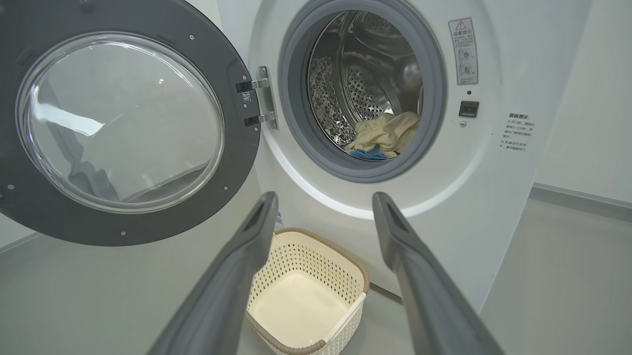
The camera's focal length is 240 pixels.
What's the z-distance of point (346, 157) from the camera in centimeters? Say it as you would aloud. fifty-seven centimetres
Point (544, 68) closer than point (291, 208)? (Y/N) Y
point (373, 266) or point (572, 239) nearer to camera point (373, 266)
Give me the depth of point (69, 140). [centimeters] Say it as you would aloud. thirty-five centimetres
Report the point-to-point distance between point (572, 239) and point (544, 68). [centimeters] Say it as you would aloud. seventy-five centimetres
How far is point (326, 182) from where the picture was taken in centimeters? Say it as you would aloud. fifty-six centimetres
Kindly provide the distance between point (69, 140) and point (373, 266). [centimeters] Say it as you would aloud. sixty-two centimetres
